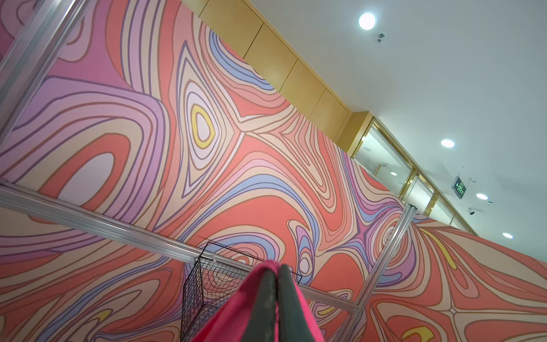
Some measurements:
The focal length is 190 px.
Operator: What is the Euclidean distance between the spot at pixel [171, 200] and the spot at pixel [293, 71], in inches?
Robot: 86.5 inches.
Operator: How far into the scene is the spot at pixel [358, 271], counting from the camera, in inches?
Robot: 34.4 inches.
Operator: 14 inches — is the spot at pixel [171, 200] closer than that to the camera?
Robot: No.
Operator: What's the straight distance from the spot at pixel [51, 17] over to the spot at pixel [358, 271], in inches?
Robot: 46.0 inches.
